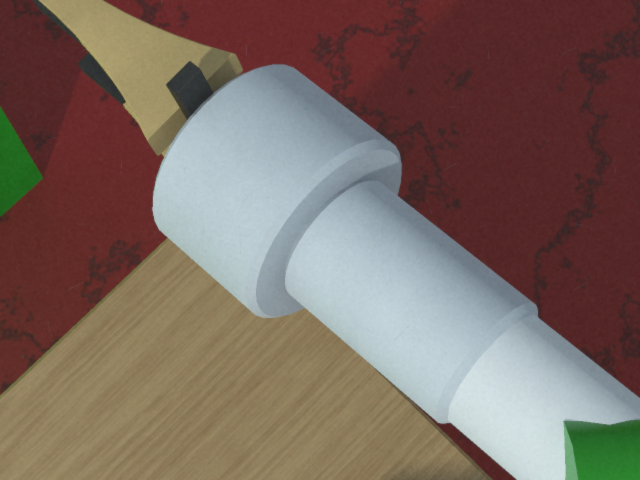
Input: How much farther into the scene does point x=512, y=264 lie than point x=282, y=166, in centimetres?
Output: 101.2 centimetres.
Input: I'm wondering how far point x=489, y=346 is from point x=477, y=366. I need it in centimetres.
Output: 0.7 centimetres.
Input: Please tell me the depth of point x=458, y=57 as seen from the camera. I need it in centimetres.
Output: 152.8 centimetres.
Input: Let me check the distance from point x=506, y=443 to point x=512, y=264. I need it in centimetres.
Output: 104.7 centimetres.
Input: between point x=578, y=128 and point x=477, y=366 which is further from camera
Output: Point x=578, y=128.
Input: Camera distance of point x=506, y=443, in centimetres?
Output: 43.5 centimetres.
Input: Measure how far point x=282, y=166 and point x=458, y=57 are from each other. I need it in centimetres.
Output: 109.6 centimetres.
